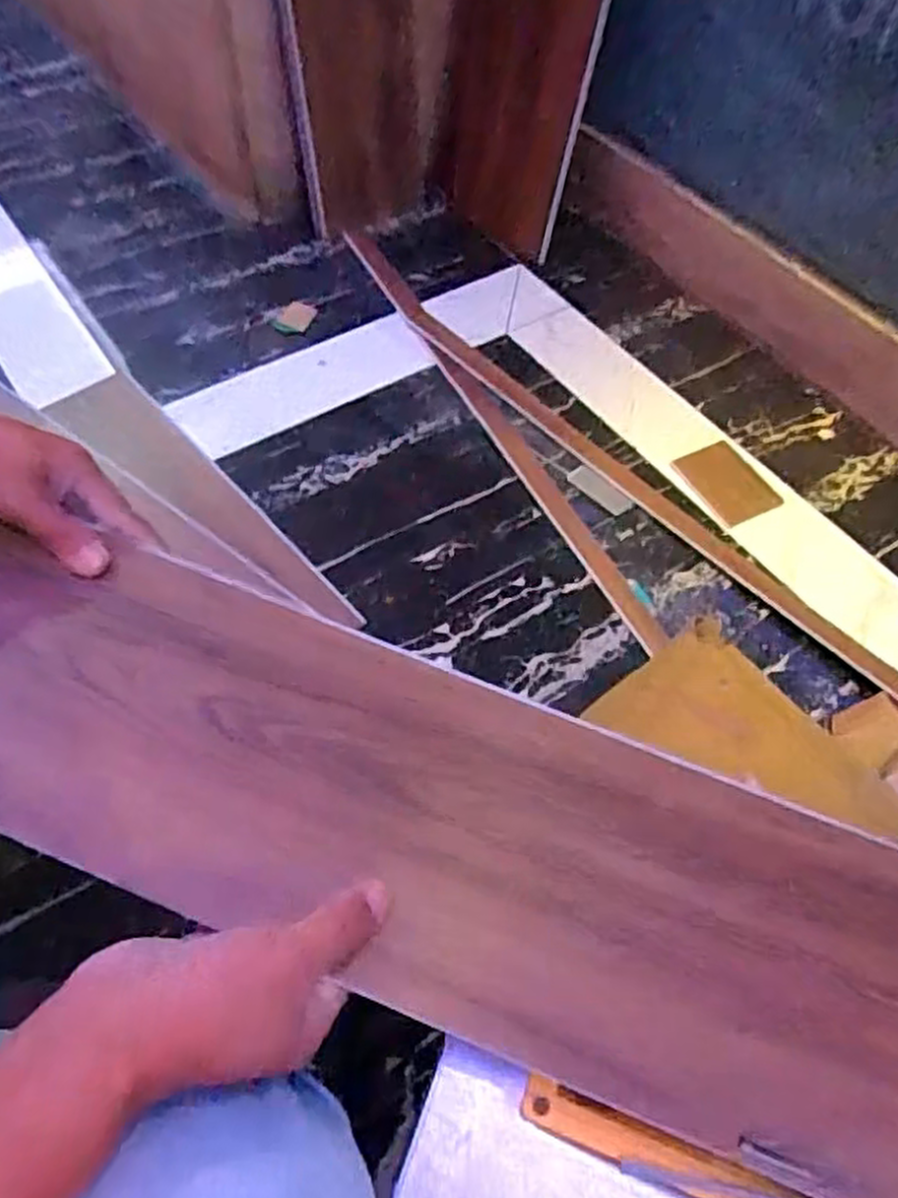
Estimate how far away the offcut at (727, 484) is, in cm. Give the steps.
Edge pixels: (671, 464), (783, 503)
Physical size ≈ 14.5 cm
Apparent size = √((783 − 671)² + (503 − 464)²) = 119 px
Focal length ≈ 790 px
Distance from the camera = focal length × physical size ÷ apparent size = 790 × 14.5 ÷ 119 = 96.3 cm
